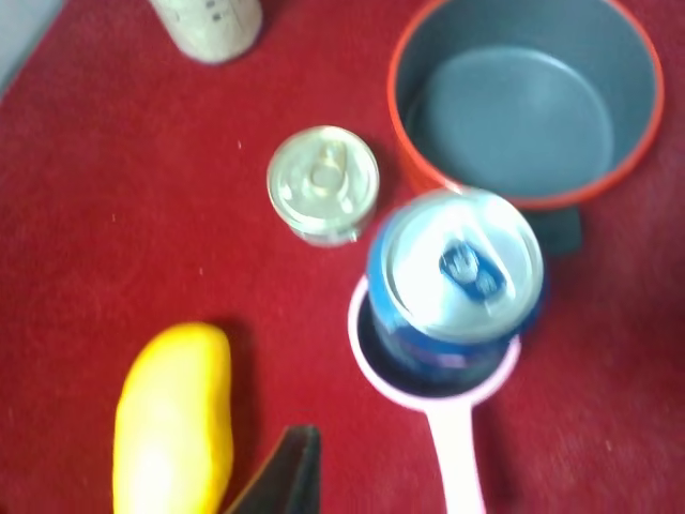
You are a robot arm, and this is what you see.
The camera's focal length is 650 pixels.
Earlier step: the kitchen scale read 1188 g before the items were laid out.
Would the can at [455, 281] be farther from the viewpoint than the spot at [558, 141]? no
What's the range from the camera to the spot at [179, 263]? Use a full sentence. The z-distance from the camera to the spot at [179, 263] is 409 millimeters.
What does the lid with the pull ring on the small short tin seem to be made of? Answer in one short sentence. It seems to be made of shiny metal.
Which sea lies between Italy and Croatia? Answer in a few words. The Adriatic Sea
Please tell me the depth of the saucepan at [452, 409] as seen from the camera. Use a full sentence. The camera sees the saucepan at [452, 409] at a depth of 316 millimeters.
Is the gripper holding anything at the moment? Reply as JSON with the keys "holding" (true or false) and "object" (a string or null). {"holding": false, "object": null}
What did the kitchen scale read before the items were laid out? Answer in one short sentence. The kitchen scale read 1188 g.
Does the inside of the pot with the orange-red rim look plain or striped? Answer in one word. Plain
